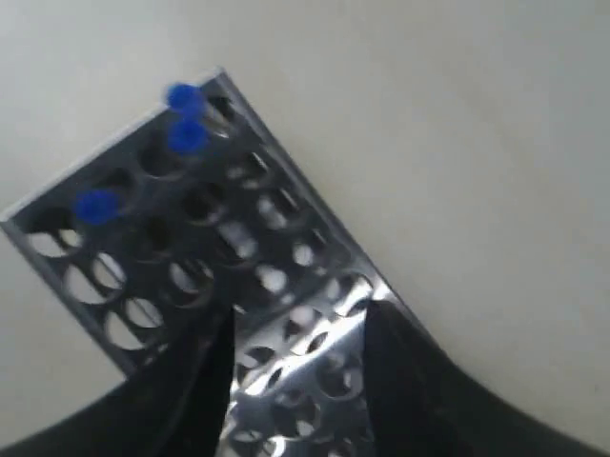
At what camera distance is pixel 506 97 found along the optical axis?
1.024 feet

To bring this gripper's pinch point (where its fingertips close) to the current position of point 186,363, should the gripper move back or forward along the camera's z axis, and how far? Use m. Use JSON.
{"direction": "back", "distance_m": 0.036}

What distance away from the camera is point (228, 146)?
0.655ft

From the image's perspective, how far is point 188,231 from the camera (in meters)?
0.197

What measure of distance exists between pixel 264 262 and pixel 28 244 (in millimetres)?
93

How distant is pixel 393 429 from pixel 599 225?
0.293 metres

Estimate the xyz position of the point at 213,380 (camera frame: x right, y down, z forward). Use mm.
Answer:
(-18, 34, 94)

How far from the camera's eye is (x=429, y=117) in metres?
0.304

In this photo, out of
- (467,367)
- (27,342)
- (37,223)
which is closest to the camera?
(37,223)

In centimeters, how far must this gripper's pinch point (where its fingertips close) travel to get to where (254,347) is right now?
9.0

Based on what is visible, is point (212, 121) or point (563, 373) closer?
point (212, 121)

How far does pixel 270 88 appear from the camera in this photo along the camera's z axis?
0.289 metres

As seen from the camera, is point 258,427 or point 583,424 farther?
point 583,424

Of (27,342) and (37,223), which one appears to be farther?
(27,342)

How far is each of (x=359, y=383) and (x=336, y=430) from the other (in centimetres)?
2.3

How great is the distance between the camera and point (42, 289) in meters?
0.266

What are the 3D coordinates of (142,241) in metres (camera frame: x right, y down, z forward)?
(-0.066, 0.013, 0.194)

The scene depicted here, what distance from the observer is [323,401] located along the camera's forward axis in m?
0.207

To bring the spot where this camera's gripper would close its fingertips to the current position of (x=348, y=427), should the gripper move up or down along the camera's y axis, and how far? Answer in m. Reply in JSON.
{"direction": "down", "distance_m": 0.065}

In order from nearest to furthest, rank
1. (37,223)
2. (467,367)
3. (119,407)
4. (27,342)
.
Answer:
(119,407)
(37,223)
(27,342)
(467,367)

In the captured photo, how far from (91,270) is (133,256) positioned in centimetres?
1.7

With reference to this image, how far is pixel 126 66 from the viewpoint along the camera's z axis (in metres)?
0.277

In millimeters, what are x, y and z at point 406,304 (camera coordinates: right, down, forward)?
(66, 61, 300)

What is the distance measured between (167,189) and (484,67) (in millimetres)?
226

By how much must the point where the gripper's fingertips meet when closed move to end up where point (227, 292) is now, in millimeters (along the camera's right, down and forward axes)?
(-32, 4, 81)

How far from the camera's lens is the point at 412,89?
0.303 metres

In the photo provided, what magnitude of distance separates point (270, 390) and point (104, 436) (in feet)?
0.496
